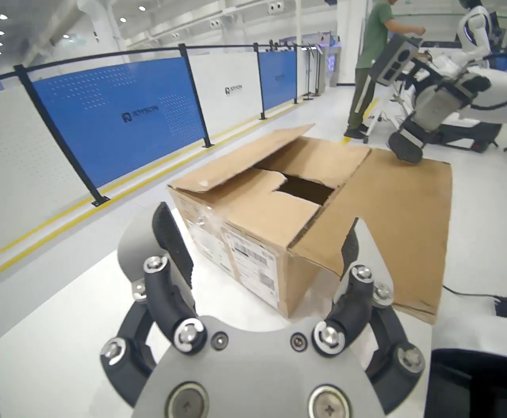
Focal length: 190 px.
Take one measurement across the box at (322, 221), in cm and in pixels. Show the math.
Actual size: about 35.9 cm
Opposite edges: (182, 216), (447, 226)
Apparent size = sqrt((447 - 182)^2 + (226 - 216)^2) = 265 px
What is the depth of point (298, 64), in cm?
361.6
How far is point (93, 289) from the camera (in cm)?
36.3
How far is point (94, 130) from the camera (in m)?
1.547
